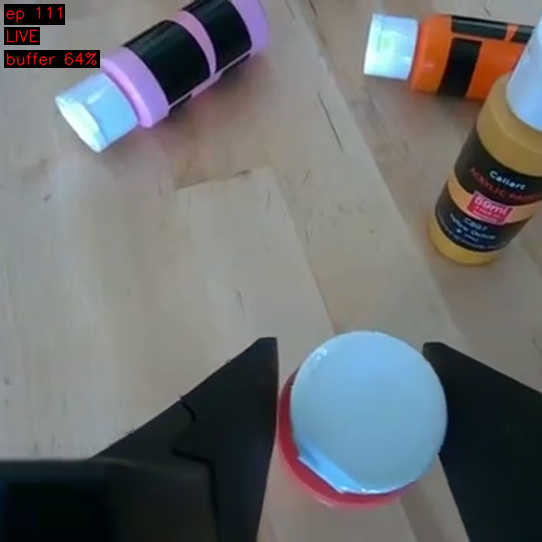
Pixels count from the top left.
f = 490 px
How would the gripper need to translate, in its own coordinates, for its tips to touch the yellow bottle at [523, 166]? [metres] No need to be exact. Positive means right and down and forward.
0.05, -0.04, 0.05
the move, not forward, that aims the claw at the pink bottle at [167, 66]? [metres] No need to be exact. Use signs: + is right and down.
-0.07, -0.07
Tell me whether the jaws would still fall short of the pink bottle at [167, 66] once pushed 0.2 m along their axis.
no
